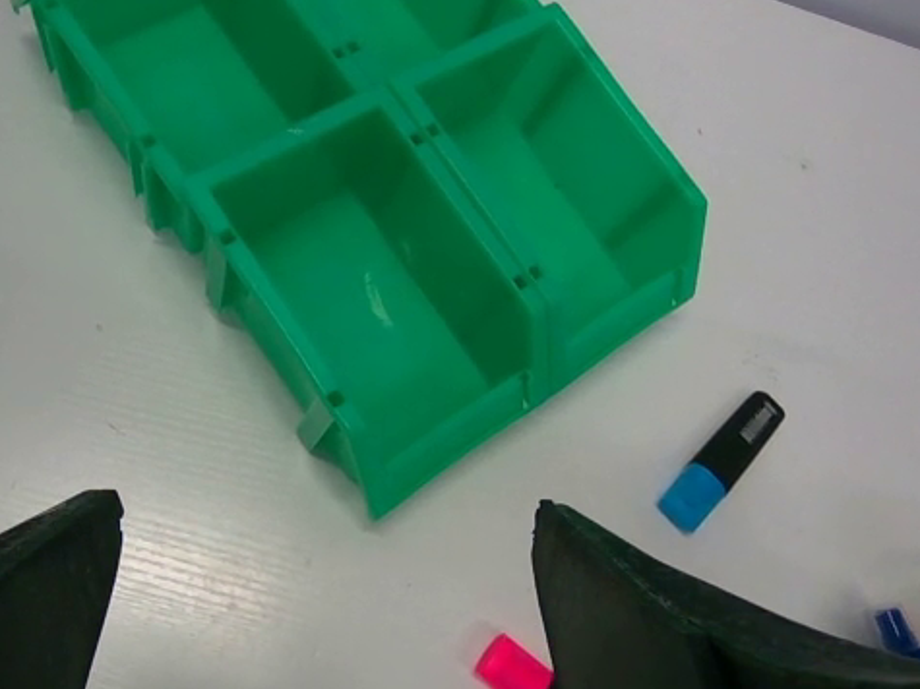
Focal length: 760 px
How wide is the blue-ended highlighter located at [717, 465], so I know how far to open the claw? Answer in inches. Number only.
1.0
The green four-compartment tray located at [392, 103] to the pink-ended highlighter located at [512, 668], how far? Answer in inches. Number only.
11.4
